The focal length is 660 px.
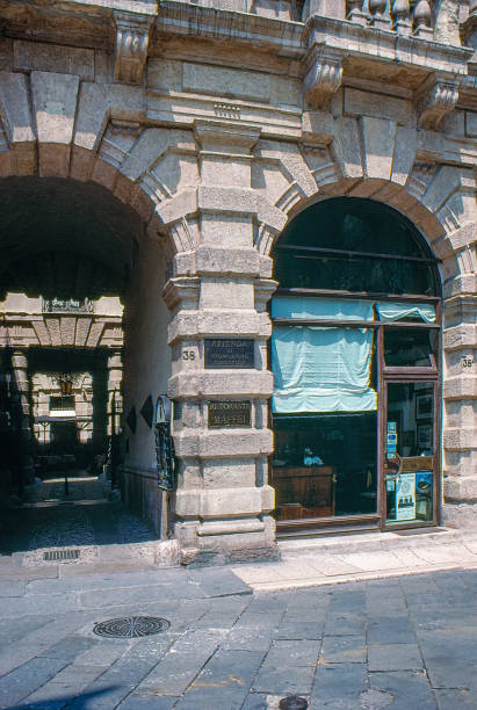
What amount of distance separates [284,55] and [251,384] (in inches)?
167

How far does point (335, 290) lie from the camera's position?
360 inches

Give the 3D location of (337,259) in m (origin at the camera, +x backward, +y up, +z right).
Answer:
(-9.27, 1.34, 1.38)

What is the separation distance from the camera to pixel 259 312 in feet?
27.1

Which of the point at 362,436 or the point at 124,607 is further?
the point at 362,436

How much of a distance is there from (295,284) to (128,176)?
261cm

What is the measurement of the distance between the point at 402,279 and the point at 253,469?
3752 millimetres

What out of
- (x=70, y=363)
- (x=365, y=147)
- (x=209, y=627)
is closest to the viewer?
(x=209, y=627)

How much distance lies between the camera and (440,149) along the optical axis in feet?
30.5

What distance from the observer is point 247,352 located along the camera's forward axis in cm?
799

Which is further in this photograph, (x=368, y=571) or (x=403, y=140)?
(x=403, y=140)

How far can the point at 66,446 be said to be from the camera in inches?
1121

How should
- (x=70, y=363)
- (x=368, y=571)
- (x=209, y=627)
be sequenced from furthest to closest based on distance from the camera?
(x=70, y=363) > (x=368, y=571) > (x=209, y=627)

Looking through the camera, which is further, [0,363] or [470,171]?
[0,363]

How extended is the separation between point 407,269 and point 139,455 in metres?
6.22

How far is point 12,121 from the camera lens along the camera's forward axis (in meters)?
7.64

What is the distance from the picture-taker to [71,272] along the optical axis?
57.0 ft

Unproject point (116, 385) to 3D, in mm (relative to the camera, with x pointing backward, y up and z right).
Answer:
(-21047, -979, -3879)

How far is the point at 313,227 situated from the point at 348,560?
14.6 ft

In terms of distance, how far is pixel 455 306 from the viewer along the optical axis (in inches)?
372

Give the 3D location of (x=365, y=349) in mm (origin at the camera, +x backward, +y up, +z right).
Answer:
(-9242, 73, 1768)

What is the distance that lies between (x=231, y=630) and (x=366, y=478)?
4.38 m

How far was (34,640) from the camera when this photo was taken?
5227 millimetres
